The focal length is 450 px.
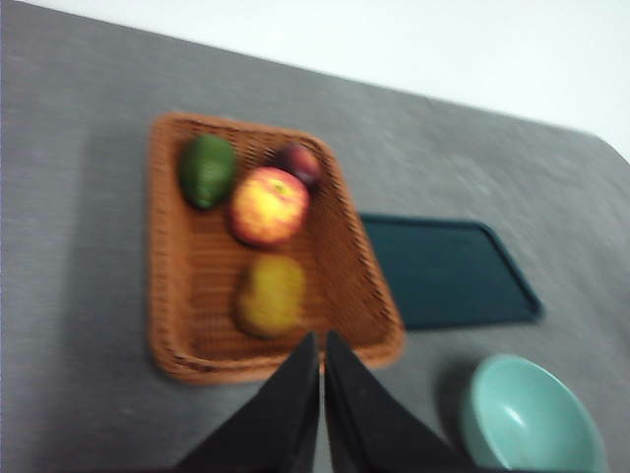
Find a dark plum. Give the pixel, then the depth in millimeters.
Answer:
(297, 163), 455 millimeters

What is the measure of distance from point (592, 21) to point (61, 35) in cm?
91.1

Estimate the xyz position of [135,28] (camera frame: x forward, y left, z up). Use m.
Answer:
(0.662, 0.275, 0.308)

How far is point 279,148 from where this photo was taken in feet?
1.655

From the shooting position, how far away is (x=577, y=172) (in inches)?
35.77

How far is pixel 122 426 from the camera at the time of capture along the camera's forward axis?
1.001 feet

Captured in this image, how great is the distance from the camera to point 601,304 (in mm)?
618

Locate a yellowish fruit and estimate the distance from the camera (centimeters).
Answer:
(270, 294), 35.1 centimeters

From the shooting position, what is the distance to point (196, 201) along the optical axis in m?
0.422

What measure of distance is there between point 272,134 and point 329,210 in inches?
4.31

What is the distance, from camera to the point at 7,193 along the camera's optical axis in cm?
39.4

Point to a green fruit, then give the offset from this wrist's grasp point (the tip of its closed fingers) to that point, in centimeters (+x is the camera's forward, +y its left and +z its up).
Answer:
(206, 170), offset (29.6, 11.0, 9.2)

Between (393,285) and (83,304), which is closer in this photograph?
(83,304)

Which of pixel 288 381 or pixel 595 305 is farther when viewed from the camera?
pixel 595 305

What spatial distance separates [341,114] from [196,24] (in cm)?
25.7

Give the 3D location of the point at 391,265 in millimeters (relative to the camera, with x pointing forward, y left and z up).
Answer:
(509, -78, -32)

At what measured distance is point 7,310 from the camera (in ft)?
1.075

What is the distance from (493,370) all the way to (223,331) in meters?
0.241

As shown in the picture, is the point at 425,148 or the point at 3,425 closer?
the point at 3,425

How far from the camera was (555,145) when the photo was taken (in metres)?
0.969

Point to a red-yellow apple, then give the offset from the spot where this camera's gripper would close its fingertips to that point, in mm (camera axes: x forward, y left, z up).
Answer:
(268, 204), offset (274, 49, 59)
